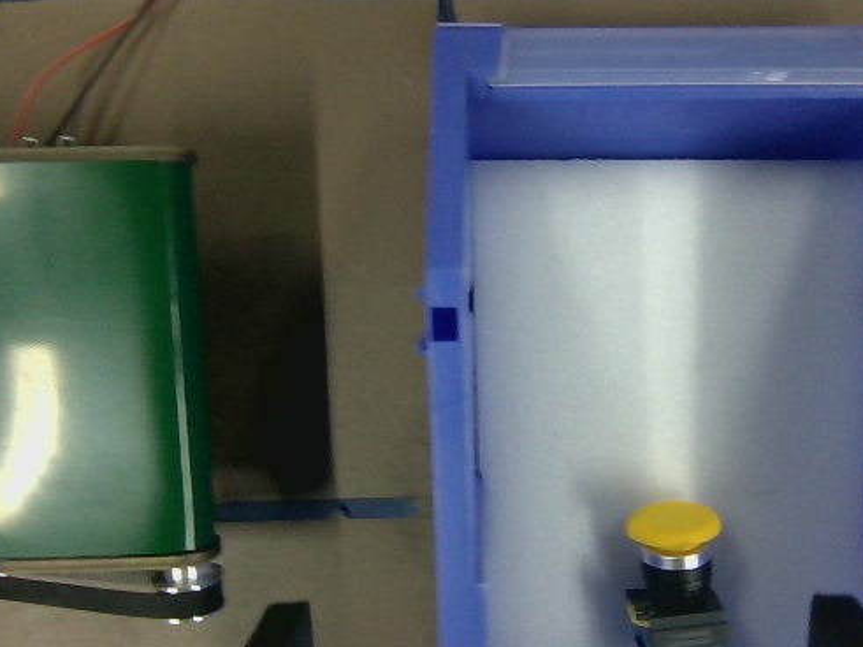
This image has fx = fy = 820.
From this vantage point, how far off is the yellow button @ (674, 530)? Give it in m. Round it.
about 0.33 m
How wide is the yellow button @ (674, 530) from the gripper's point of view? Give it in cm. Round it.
about 4 cm
